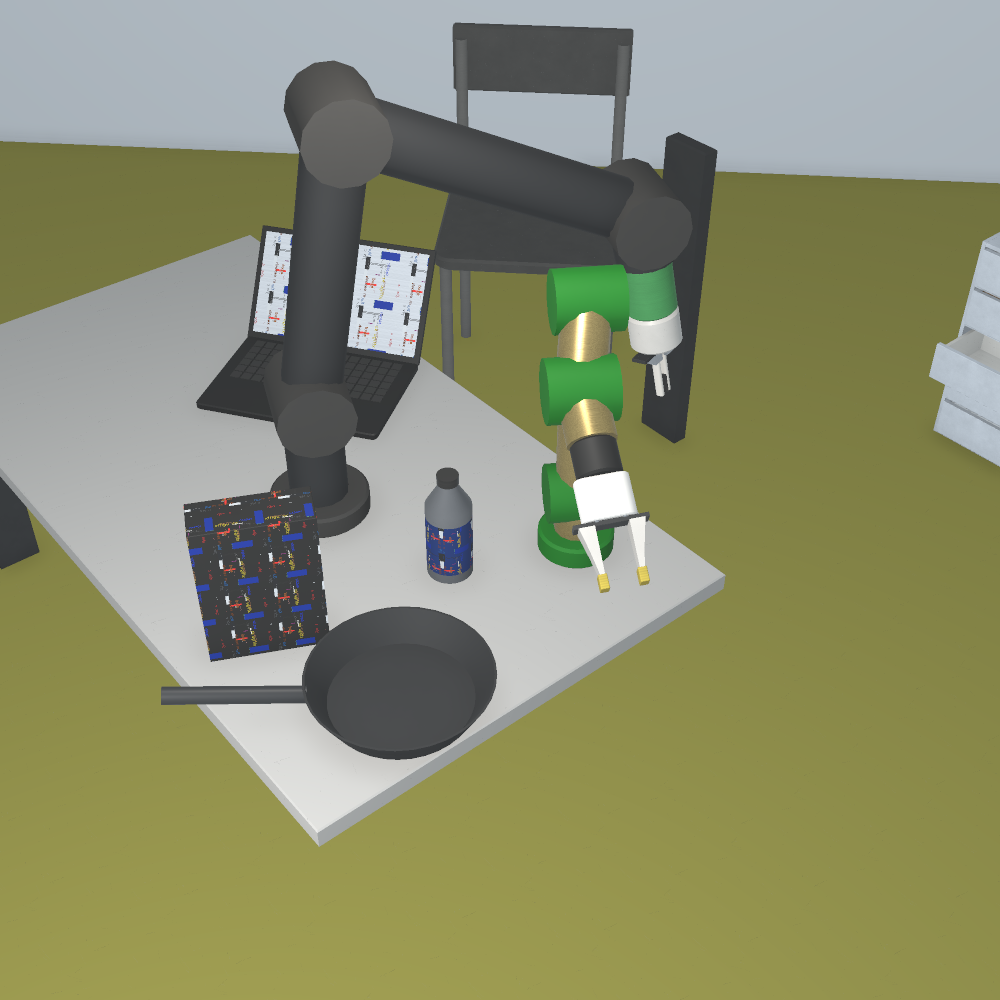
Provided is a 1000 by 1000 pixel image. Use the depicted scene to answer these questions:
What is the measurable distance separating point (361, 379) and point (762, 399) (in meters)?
1.52

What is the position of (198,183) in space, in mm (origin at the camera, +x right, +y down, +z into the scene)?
(-979, -1028, 4337)

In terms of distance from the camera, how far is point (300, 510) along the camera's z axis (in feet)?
5.32

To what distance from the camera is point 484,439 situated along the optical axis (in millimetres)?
2086

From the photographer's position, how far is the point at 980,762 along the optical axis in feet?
8.26

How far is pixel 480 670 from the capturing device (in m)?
1.68

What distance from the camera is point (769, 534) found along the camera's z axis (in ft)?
9.90

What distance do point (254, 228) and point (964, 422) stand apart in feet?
7.13

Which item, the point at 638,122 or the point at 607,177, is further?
the point at 638,122

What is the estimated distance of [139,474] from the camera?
2.02m

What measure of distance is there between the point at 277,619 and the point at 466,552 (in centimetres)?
27.5

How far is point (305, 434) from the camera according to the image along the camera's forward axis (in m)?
1.79

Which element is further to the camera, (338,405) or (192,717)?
(192,717)

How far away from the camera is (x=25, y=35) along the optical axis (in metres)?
4.33

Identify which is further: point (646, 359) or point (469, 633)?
point (646, 359)

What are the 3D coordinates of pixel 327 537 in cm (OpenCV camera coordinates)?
(-24.6, 5.4, 190.7)

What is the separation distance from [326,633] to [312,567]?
0.389ft

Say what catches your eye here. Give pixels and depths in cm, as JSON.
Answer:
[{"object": "pan", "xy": [382, 682], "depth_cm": 168.9}, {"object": "box", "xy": [257, 572], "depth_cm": 164.3}]
